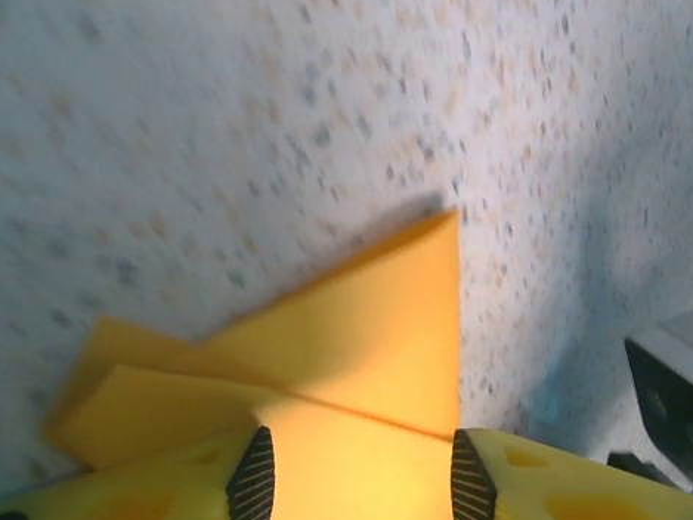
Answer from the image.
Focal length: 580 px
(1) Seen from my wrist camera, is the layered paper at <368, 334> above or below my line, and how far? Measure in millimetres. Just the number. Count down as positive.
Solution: -8
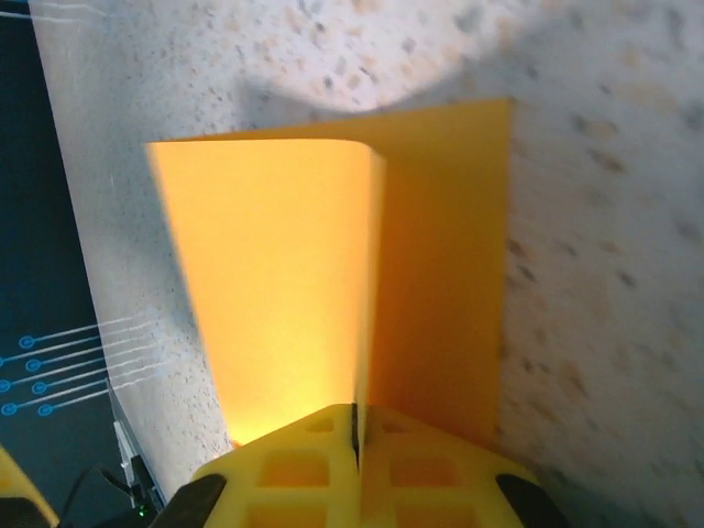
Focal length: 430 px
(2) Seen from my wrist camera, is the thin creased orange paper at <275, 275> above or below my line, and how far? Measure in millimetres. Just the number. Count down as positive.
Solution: -22
